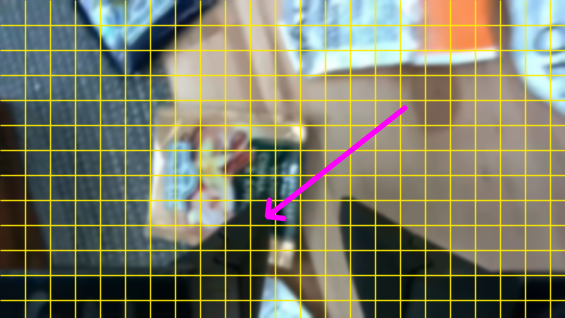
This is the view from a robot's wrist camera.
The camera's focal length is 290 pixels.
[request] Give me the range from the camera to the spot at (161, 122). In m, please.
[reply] Around 0.142 m.
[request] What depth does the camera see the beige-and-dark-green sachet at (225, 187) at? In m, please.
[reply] 0.131 m.
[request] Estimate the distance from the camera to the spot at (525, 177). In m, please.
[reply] Maybe 0.099 m.
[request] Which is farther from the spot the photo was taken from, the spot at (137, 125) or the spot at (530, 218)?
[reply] The spot at (137, 125), I'd say.
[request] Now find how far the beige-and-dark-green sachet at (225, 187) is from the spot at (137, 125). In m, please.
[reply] Roughly 0.062 m in a straight line.
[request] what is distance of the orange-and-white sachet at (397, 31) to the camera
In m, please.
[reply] The camera is 0.105 m from the orange-and-white sachet at (397, 31).
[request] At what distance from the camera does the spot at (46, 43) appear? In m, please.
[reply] Around 0.167 m.
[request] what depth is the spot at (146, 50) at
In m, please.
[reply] Approximately 0.140 m.
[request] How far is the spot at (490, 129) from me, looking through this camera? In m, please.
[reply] 0.102 m from the camera.
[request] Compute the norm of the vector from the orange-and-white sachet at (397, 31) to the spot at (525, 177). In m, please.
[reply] I get 0.069 m.
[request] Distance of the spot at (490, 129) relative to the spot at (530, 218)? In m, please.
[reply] I get 0.034 m.
